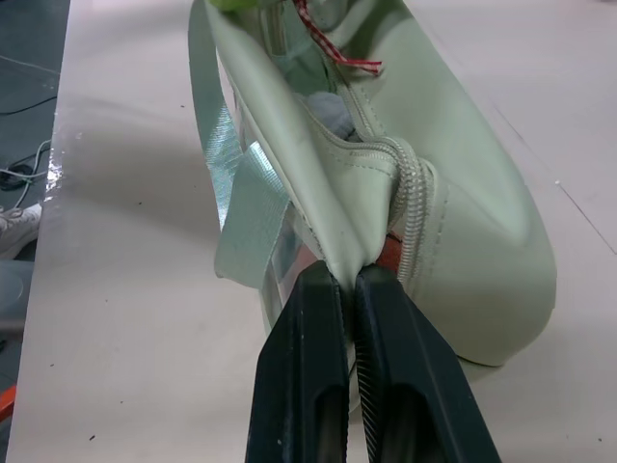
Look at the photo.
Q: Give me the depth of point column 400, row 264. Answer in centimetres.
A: 9.9 centimetres
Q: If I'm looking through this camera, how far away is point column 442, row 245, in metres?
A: 0.102 metres
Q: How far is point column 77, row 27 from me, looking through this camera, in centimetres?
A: 40.2 centimetres
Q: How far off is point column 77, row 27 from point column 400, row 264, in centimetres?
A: 46.3 centimetres
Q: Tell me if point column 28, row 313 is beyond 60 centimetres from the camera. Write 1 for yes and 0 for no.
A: 0
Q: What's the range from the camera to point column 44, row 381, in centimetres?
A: 20.9 centimetres
